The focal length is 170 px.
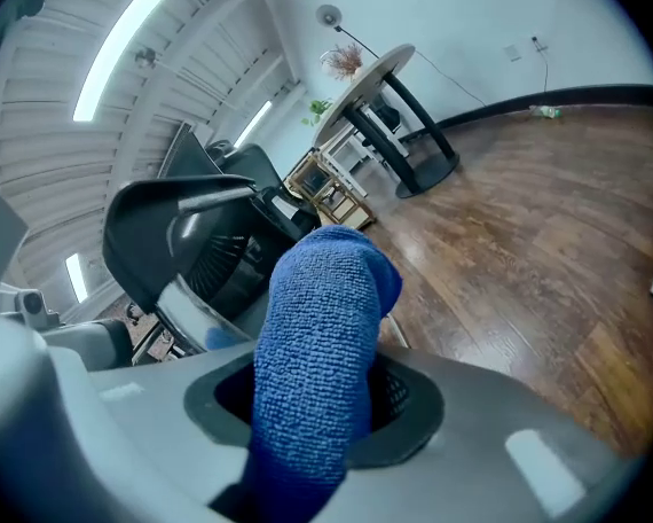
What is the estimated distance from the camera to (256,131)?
11.494ft

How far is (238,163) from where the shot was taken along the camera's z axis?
834mm

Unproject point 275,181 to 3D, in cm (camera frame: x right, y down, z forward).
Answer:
(-31.5, -49.9, 98.9)

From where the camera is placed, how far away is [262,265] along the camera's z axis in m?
0.439

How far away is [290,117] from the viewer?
11.914 ft

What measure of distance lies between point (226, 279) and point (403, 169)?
3.968 feet

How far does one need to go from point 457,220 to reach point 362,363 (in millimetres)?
852

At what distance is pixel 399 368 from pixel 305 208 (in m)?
1.032

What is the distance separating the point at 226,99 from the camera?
6.841ft

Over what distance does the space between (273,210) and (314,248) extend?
3.013 feet

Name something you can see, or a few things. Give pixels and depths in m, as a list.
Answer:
- blue cloth [321, 332]: 0.059 m

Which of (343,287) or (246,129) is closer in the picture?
(343,287)

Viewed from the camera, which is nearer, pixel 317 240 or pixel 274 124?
pixel 317 240

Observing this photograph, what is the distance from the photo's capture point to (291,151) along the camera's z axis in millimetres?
4076

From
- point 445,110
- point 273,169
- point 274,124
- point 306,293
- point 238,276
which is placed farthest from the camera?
point 274,124

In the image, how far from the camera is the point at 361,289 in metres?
0.068

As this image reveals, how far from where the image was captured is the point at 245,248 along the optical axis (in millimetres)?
407

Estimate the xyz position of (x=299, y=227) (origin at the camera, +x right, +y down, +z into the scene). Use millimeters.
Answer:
(-149, -188, 939)
